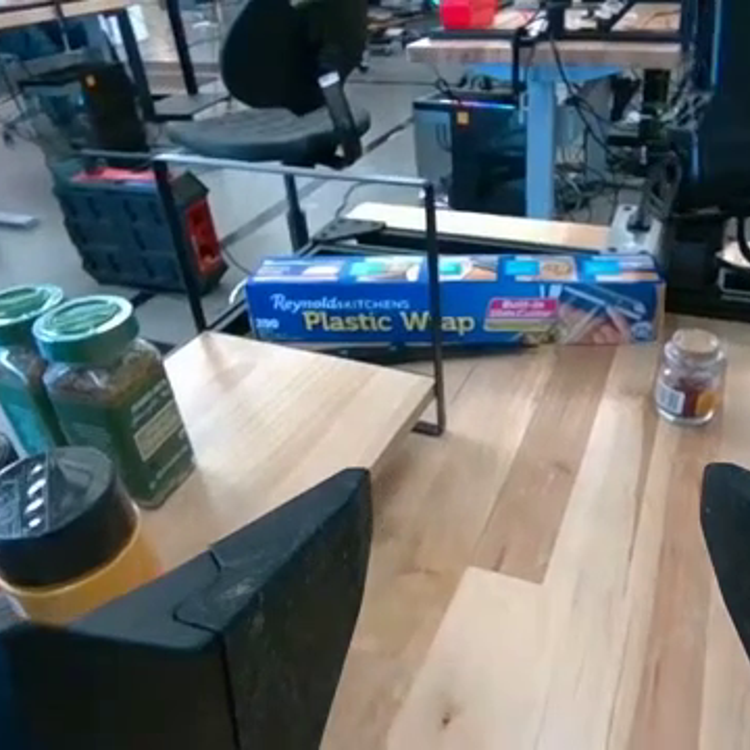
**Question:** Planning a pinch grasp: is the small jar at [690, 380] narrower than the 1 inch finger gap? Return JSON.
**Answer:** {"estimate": false}

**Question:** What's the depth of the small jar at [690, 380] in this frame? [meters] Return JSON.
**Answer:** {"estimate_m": 0.462}

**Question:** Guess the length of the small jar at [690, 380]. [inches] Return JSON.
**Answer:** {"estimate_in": 2.6}

